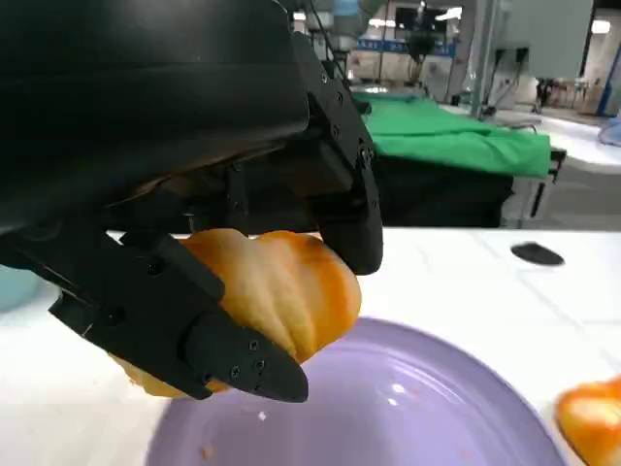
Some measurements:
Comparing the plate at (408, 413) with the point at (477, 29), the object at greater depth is the point at (477, 29).
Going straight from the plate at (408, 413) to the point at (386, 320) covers 6.5 cm.
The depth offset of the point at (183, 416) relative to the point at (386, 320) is -7.1 cm.
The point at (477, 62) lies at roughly 117.8 cm from the camera.
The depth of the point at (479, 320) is 32.8 cm.
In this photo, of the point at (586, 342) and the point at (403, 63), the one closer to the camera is the point at (586, 342).
